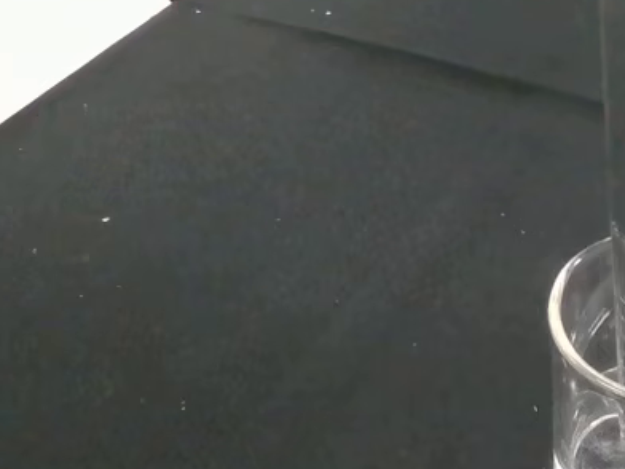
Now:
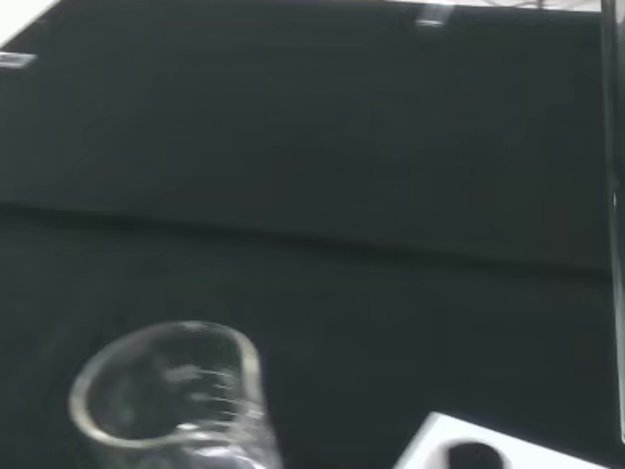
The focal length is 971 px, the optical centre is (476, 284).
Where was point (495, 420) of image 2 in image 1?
out of view
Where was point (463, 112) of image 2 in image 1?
out of view
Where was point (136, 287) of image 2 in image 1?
[532, 171]
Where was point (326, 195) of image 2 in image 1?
out of view
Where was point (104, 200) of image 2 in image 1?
[493, 61]
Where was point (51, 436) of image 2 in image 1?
[438, 334]
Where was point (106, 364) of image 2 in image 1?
[578, 270]
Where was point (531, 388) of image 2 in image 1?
out of view
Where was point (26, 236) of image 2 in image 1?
[406, 91]
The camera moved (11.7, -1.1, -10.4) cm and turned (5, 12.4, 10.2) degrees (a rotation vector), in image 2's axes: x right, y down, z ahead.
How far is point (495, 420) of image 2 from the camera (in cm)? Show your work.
Same point in image 1: out of view, so can't triangulate
Depth by eye ≈ 48.2 cm
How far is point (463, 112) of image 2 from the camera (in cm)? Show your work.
Same point in image 1: out of view, so can't triangulate
Depth by eye ≈ 70.4 cm
